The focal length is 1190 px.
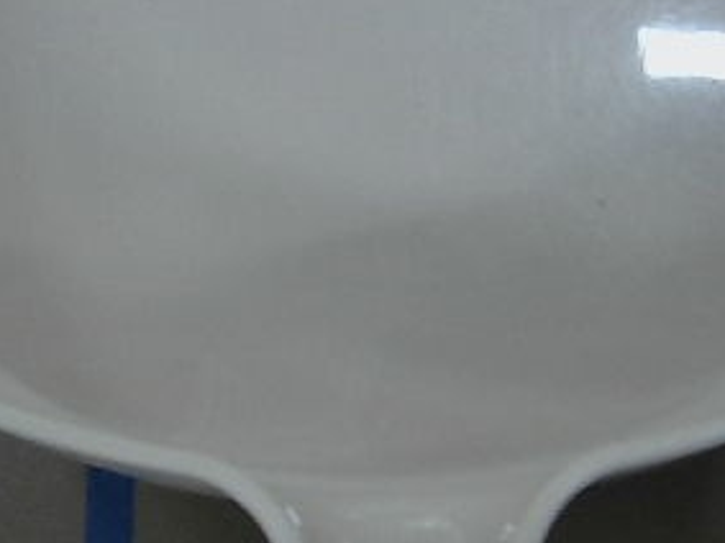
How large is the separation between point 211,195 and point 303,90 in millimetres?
29

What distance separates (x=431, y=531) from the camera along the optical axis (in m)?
0.145

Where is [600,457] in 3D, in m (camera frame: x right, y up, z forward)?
(0.030, -0.023, 0.149)

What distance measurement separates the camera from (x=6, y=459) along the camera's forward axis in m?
0.250

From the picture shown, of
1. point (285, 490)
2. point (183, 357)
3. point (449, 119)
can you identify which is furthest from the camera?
point (449, 119)

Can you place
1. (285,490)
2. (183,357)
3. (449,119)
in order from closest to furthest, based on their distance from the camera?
(285,490) → (183,357) → (449,119)

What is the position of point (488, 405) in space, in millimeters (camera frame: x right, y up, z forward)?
(22, -24, 209)

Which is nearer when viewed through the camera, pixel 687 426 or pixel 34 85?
pixel 687 426

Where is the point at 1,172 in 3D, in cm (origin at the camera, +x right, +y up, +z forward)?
(-6.8, 1.9, 22.3)

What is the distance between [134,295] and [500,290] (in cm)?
6.8

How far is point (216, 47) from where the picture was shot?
23.7 cm

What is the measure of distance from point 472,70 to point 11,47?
9.1 cm

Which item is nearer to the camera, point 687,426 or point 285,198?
point 687,426

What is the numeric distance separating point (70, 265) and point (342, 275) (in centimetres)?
5.0

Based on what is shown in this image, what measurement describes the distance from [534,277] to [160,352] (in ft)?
0.230

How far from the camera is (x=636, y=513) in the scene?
0.801ft

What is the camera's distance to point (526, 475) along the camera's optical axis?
0.483 feet

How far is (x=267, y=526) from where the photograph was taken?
0.142 m

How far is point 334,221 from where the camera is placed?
22.6 cm

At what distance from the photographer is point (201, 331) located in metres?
0.217

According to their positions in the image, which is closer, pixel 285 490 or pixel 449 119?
pixel 285 490

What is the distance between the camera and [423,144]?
232mm

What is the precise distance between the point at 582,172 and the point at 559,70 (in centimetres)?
2.3
